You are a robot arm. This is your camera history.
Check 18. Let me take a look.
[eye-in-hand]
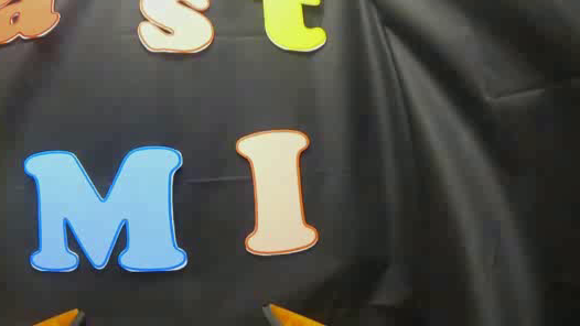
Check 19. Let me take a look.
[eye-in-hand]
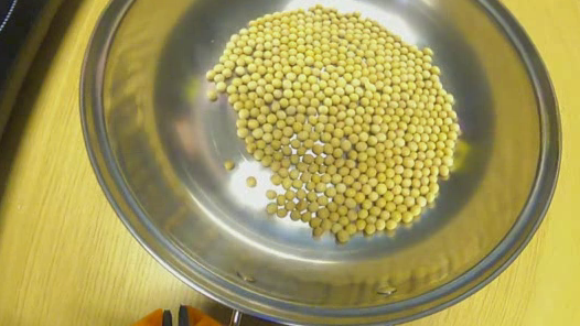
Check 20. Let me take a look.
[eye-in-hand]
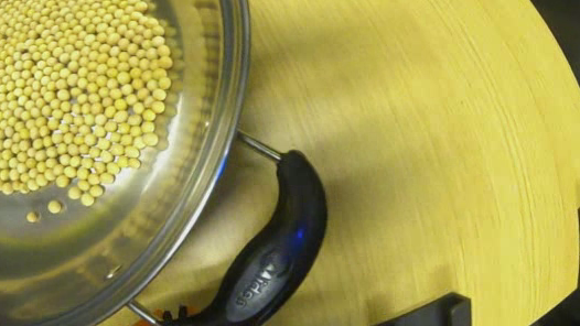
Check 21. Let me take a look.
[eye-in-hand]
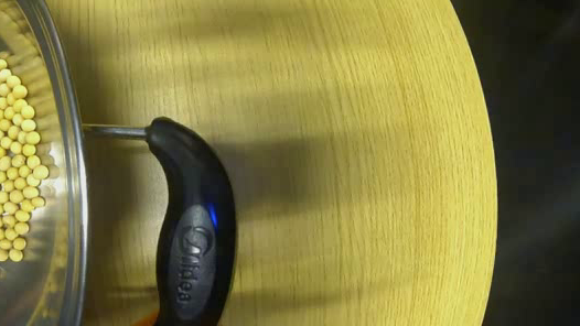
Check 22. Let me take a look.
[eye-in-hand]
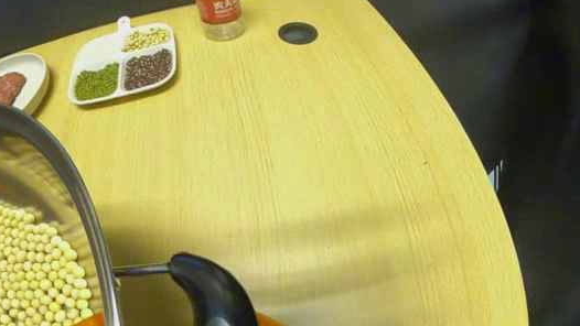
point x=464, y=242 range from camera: 12in
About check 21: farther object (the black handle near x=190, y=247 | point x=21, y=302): point x=21, y=302
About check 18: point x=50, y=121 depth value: 24in
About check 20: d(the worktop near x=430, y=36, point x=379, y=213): 5in
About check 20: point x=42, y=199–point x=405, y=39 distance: 9in
